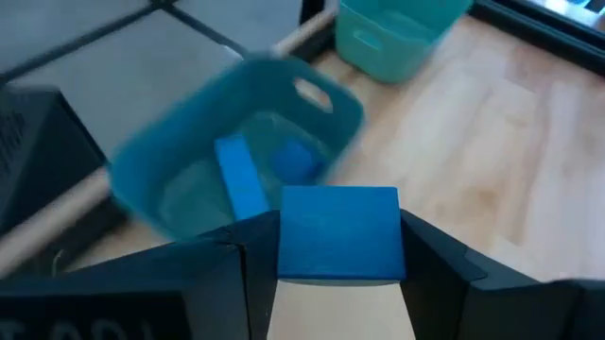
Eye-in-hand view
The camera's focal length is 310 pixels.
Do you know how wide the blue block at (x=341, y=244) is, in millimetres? I'd put it at 37 millimetres.
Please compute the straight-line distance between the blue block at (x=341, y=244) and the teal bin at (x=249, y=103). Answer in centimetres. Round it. Roughly 19 centimetres in a straight line.
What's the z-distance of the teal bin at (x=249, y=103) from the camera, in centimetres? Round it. Roughly 26 centimetres from the viewpoint.
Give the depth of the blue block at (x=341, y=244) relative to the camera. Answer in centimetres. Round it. 9 centimetres, roughly.
